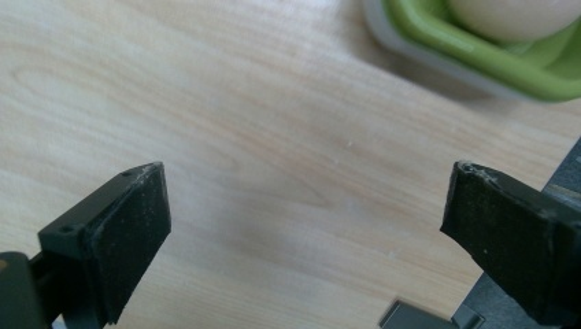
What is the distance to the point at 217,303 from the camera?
0.167 m

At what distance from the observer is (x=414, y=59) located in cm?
13.2

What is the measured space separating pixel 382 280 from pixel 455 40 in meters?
0.125

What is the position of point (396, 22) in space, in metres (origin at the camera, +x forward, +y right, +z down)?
(0.098, 0.035, -0.047)

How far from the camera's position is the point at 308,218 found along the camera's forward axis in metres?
0.153

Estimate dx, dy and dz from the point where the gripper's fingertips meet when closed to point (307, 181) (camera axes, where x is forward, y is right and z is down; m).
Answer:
(0.035, 0.000, 0.002)

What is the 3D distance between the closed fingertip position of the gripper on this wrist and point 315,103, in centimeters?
4.2

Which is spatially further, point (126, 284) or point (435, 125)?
point (435, 125)

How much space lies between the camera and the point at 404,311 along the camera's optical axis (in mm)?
170

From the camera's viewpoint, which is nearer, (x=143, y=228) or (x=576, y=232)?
(x=576, y=232)

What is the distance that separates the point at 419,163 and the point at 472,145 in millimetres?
26

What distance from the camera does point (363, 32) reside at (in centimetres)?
12.8

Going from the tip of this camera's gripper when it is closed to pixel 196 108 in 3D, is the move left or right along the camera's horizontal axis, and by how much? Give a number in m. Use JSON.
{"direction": "left", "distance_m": 0.051}

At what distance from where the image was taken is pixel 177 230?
0.153 meters

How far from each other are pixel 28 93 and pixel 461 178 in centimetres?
17.5

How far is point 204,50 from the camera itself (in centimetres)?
12.8

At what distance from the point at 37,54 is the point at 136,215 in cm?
10.5

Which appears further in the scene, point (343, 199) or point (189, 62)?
point (343, 199)

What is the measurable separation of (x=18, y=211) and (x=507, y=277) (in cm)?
20.2

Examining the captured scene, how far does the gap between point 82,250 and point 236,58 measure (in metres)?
0.098

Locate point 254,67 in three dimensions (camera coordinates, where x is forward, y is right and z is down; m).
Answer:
(0.131, -0.016, -0.042)

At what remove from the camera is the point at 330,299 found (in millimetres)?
168

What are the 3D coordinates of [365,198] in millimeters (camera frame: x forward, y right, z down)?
(151, 38, 17)

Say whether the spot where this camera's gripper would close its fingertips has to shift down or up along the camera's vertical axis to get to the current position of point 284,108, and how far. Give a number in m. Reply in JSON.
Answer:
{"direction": "up", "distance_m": 0.032}

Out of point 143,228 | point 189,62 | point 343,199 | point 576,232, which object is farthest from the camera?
point 343,199

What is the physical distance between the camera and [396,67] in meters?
0.133

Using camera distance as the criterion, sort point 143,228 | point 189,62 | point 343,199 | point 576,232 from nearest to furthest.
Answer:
point 576,232
point 143,228
point 189,62
point 343,199
